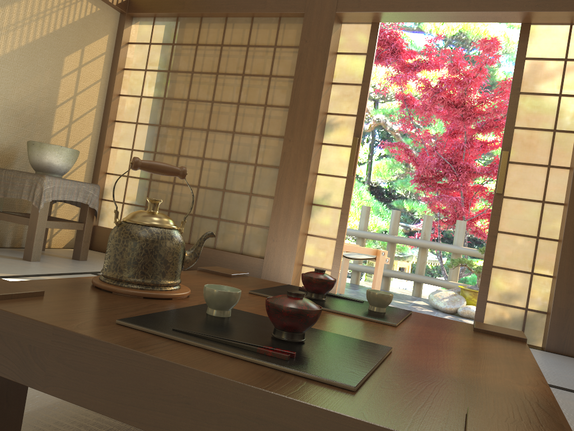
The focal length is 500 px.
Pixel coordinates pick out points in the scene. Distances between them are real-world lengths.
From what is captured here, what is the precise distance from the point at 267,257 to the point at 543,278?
1.99m

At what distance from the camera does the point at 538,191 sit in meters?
3.46

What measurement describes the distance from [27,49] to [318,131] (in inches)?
91.4

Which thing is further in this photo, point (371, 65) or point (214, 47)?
point (214, 47)

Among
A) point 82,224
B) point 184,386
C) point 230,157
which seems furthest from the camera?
point 230,157

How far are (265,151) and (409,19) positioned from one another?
1503mm

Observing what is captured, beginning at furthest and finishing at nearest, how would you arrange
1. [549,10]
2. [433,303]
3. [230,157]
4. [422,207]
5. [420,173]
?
1. [422,207]
2. [420,173]
3. [433,303]
4. [230,157]
5. [549,10]

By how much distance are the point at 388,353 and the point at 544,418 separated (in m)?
0.28

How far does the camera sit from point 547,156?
11.3ft

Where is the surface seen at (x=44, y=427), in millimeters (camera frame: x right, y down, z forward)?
(-548, 478, 1123)

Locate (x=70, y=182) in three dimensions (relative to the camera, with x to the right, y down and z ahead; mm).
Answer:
(-1547, -238, 3549)

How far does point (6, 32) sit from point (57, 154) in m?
1.00

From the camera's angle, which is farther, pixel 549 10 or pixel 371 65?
pixel 371 65

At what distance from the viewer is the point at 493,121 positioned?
6268 mm

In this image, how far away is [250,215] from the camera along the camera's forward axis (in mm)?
4122

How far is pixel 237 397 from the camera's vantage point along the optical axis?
2.03 ft

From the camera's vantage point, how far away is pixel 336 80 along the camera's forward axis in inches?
159

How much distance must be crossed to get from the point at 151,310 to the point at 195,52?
3.89 metres

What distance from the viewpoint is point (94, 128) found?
15.0 ft

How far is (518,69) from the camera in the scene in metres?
3.55

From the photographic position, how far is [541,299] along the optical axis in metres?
3.40

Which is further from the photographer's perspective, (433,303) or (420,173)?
(420,173)

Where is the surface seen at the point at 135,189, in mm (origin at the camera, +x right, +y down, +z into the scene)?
(-1392, -239, 4563)
